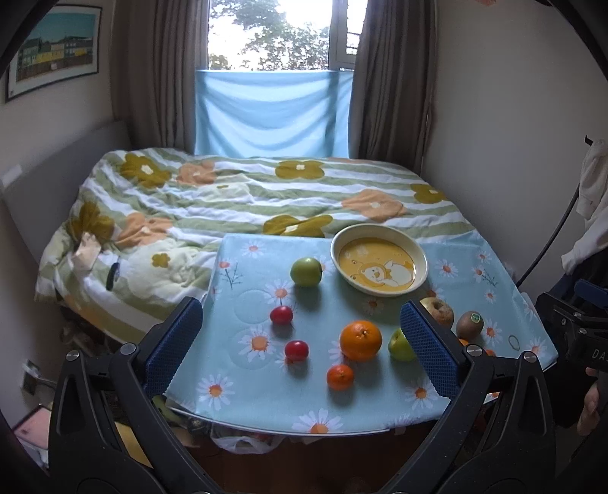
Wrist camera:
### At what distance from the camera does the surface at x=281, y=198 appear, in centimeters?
102.8

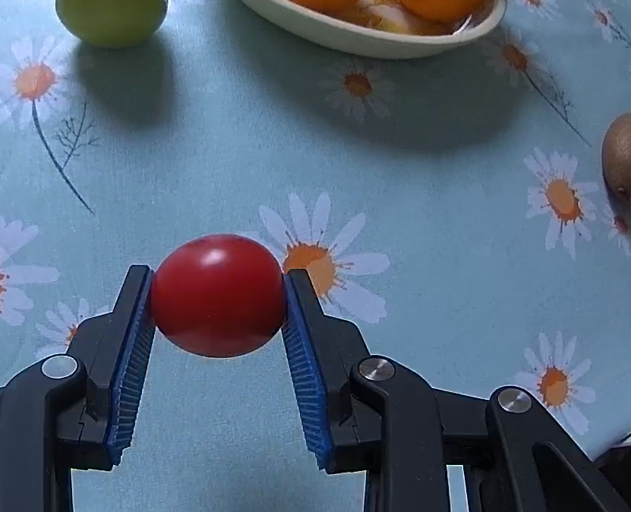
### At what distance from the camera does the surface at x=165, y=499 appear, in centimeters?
14.3

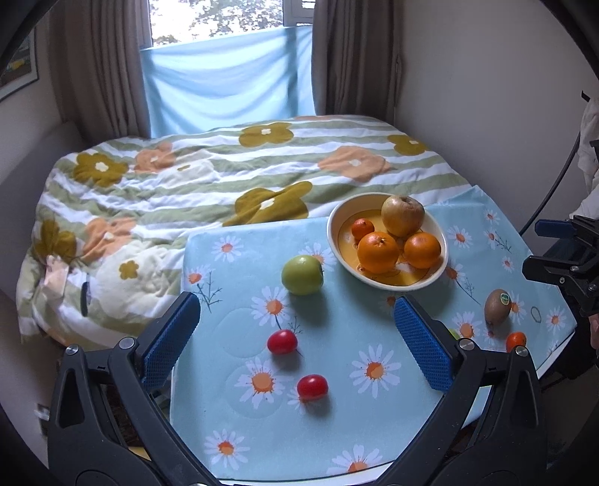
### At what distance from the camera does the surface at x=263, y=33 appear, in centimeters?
103.4

